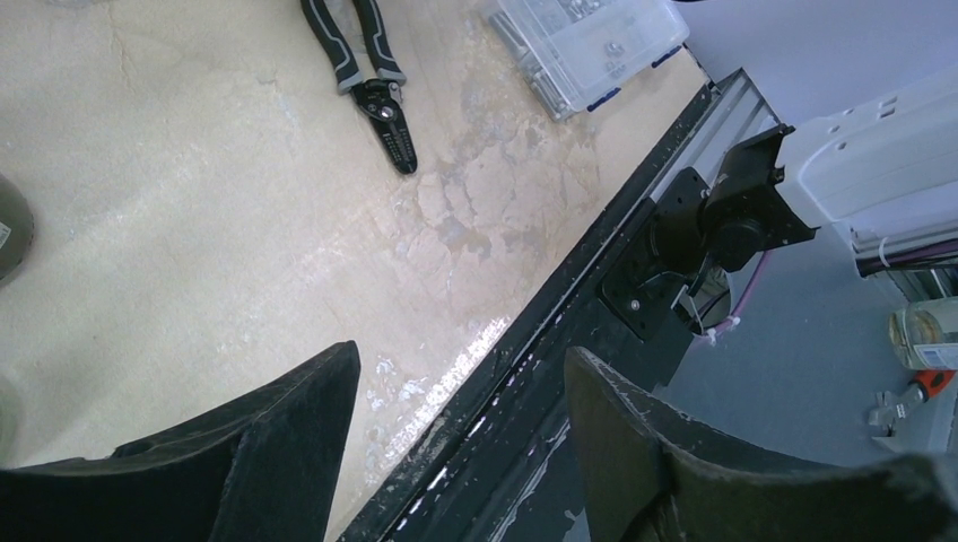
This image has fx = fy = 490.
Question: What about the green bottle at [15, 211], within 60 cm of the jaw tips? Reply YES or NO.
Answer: YES

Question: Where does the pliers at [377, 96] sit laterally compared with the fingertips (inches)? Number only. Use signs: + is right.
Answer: -3.0

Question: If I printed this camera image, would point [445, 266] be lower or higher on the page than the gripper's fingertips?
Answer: higher

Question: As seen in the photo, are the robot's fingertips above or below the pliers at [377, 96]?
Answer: below

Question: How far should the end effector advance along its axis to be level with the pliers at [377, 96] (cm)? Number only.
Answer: 27.1

